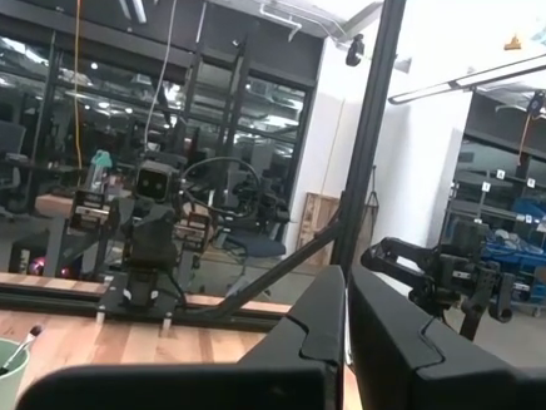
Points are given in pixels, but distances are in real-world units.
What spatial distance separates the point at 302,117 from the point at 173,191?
13.811ft

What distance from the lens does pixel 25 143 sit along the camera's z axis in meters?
3.864

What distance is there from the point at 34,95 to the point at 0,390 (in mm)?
4168

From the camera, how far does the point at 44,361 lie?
55.4cm

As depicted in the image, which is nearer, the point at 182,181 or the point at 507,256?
the point at 182,181

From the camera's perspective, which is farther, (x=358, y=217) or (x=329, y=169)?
(x=329, y=169)

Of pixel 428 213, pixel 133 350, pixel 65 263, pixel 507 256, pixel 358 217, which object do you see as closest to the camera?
pixel 133 350

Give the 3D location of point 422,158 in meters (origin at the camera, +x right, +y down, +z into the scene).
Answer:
(1.457, -0.452, 3.822)

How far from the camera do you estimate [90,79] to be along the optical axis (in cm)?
391.9

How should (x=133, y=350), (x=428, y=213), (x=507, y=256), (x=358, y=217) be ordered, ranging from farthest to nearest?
(x=507, y=256), (x=428, y=213), (x=358, y=217), (x=133, y=350)

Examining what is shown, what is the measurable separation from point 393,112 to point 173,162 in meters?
3.812

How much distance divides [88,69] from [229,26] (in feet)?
4.675

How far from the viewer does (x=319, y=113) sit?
4619 millimetres

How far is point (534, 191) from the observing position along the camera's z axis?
440.8cm

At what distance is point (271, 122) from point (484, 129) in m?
2.491

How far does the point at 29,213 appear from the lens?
152.50 inches

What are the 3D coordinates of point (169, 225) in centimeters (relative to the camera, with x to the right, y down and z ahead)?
(-14.3, 2.9, 59.1)

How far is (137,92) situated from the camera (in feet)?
12.952

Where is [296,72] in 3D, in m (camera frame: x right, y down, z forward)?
(0.272, -1.498, 4.609)

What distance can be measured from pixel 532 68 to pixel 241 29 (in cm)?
286.1

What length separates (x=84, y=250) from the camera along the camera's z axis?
2.340 m

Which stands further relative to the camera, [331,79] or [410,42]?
[331,79]

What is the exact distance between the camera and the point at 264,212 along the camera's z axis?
2.188 metres
